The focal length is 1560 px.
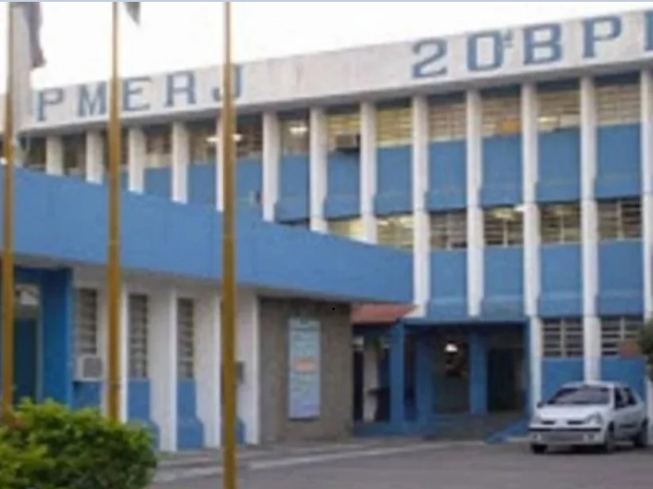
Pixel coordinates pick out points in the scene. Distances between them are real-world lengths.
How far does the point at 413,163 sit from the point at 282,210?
4.51 meters

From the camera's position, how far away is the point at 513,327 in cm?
4618

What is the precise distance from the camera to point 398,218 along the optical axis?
46.9 meters

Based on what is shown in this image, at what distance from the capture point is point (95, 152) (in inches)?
2005

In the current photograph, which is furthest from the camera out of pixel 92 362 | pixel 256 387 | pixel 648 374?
pixel 648 374

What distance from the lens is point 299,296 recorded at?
119 feet

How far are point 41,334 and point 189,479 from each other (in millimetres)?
4759

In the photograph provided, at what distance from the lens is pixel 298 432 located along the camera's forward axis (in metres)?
36.9

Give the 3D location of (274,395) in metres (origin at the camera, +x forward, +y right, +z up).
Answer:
(35.60, -1.20, -3.46)

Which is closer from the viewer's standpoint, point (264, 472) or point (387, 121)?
point (264, 472)

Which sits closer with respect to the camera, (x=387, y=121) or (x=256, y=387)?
(x=256, y=387)

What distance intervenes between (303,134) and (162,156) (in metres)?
5.07

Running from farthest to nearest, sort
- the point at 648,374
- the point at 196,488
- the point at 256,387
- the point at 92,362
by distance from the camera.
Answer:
the point at 648,374
the point at 256,387
the point at 92,362
the point at 196,488

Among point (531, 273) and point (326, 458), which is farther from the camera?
point (531, 273)

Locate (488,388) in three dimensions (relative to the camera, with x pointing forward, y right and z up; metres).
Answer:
(46.90, 4.87, -4.34)

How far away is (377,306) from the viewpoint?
143 ft

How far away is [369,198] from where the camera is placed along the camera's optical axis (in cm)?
4712

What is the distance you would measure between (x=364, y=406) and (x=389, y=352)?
2.38 meters

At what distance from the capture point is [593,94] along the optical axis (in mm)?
44315

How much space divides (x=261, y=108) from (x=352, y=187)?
3.79 m

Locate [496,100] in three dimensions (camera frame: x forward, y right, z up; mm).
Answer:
(45836, 5006, 4242)

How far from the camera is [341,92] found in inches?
1829

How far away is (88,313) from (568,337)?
18853mm
